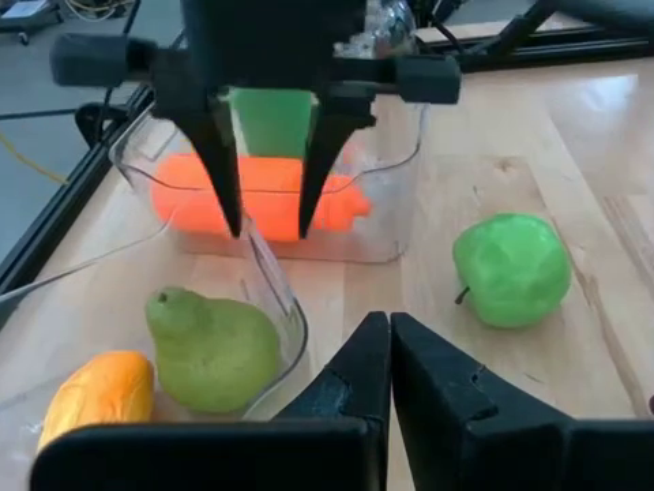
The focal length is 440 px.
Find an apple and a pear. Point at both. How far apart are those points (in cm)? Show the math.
Apple: at (511, 259), depth ≈ 28.4 cm
Pear: at (214, 333), depth ≈ 28.5 cm
Gap in the image plane ≈ 19.8 cm
Depth gap = 28.5 − 28.4 = 0.1 cm
Straight-line distance = √(gap in the image plane² + depth gap²) = √(19.8² + 0.1²) = 19.8 cm
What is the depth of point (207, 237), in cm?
40.7
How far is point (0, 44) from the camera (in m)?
3.53
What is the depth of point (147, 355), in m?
0.35
